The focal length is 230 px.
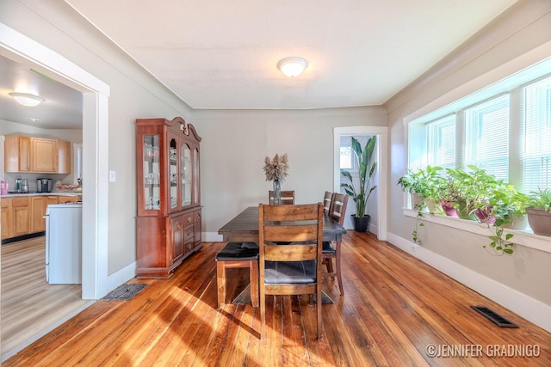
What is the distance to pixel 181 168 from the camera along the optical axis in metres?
3.22

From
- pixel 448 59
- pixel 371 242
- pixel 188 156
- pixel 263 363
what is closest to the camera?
pixel 263 363

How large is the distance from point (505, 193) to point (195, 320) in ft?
9.48

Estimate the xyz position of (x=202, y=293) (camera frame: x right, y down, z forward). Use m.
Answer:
(-0.74, 1.12, 2.37)

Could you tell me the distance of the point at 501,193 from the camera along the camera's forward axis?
2074 mm

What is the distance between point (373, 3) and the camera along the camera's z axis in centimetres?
177

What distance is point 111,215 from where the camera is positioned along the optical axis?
7.96ft

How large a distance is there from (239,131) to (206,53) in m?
2.03

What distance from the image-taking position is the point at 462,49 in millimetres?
2422

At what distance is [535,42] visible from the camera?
70.4 inches

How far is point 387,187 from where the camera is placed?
4.25 metres

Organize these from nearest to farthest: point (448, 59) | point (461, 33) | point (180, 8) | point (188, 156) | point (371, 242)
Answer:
1. point (180, 8)
2. point (461, 33)
3. point (448, 59)
4. point (188, 156)
5. point (371, 242)

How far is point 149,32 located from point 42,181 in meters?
5.38

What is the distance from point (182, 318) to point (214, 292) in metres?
0.48

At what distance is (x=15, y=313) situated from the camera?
2.01m

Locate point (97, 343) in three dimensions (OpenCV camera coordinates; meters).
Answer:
(-1.25, 1.12, 1.64)

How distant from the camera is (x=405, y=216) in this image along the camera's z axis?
3.70 meters

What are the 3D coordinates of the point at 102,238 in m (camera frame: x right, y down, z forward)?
(-1.70, 0.54, 2.30)

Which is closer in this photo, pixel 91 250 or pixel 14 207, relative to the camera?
pixel 91 250

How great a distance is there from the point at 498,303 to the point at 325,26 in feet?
9.61

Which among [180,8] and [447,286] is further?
[447,286]

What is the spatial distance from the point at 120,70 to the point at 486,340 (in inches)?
160
